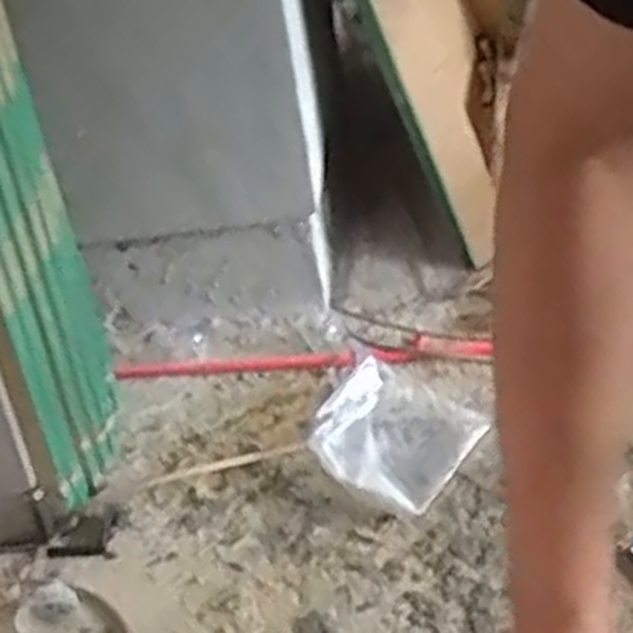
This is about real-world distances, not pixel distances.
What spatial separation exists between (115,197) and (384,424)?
55.8 centimetres

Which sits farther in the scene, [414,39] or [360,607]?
[414,39]

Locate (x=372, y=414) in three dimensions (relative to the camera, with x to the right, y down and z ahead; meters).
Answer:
(0.080, 0.140, 1.586)

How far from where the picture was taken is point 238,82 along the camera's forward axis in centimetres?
156.0

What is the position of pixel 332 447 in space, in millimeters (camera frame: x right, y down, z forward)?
(22, 180, 1514)

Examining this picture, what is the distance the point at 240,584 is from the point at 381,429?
1.049 feet

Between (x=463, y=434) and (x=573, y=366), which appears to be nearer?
(x=573, y=366)

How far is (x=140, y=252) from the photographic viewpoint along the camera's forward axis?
1.824m

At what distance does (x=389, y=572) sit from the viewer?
136.8 cm

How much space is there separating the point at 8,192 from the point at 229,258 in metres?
0.451

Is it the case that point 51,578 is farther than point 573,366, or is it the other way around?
point 51,578

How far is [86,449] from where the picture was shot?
154.3 centimetres

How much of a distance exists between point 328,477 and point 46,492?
0.372 metres

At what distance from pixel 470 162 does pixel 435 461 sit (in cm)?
105.8

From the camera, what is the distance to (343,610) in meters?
1.325

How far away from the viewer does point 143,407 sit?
1.719 m

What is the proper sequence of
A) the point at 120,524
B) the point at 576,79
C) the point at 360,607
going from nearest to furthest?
the point at 576,79 → the point at 360,607 → the point at 120,524

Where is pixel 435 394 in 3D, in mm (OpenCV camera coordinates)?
(176, 114, 1627)

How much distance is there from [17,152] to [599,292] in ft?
3.186

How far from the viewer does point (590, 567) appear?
22.19 inches

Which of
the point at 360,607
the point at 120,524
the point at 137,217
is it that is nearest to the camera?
the point at 360,607

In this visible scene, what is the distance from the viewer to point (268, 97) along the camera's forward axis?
159.6cm

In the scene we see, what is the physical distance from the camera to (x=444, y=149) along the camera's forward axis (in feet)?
7.746
